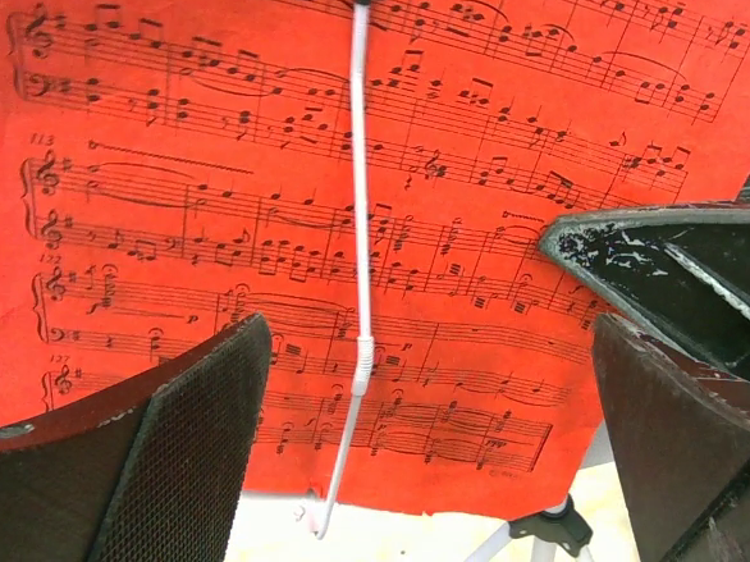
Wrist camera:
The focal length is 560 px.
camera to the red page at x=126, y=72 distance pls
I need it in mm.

approximately 129 millimetres

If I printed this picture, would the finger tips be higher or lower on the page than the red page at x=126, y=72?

lower

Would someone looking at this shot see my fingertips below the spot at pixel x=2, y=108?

yes

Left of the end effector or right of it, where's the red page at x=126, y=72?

left

